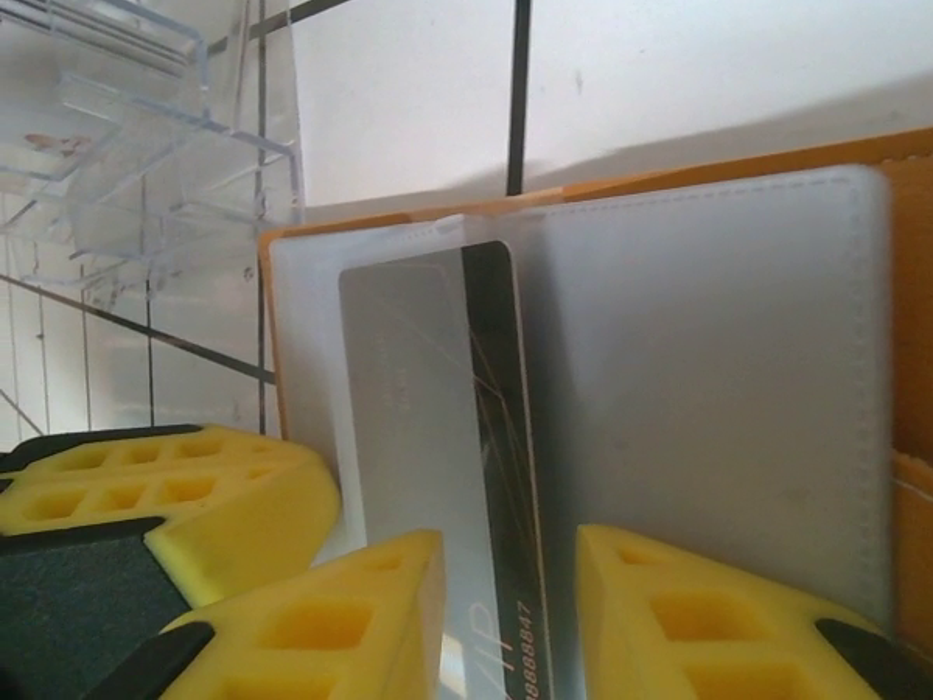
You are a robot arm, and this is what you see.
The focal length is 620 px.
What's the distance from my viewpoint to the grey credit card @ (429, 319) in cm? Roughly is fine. 10
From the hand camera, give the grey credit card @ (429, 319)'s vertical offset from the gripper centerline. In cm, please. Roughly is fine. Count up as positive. 3
